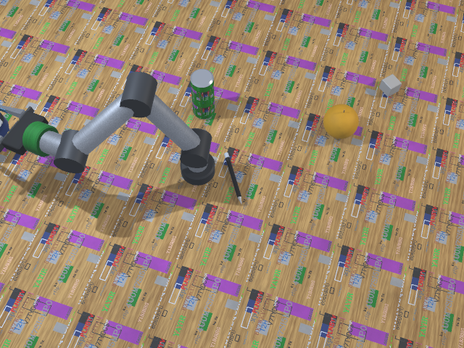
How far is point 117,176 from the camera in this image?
1.344m

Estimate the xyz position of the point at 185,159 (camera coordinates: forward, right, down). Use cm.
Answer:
(124.5, -10.0, -3.2)

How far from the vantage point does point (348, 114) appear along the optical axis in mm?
1342

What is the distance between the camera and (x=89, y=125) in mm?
1122

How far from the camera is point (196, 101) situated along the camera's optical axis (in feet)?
4.472

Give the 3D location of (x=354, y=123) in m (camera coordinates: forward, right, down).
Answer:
(1.345, 0.281, -0.116)

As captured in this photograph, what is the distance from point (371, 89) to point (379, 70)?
0.066 m

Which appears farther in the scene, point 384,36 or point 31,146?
point 384,36

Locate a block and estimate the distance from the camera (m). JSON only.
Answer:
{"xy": [390, 85], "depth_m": 1.433}

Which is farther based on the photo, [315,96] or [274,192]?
[315,96]

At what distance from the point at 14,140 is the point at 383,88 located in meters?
0.872

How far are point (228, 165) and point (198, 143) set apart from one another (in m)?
0.142

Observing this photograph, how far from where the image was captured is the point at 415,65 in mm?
1507

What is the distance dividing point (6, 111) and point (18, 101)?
0.192 meters

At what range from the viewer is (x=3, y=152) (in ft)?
4.504

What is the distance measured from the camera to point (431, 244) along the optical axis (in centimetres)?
127.0

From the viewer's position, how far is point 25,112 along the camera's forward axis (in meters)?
1.238

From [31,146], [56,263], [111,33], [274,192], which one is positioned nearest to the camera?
[31,146]

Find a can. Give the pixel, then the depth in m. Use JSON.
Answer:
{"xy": [202, 93], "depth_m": 1.328}
